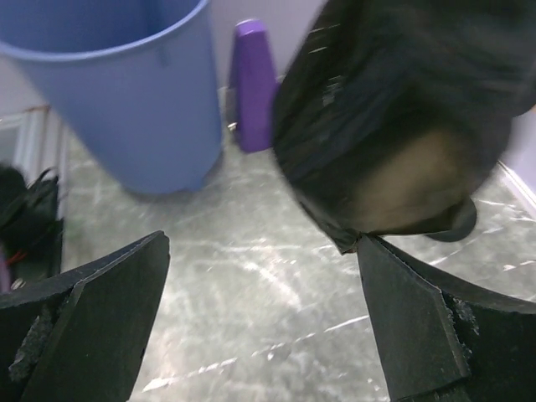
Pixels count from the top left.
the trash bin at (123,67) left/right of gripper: left
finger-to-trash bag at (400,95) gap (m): 0.082
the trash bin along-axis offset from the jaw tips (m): 0.210
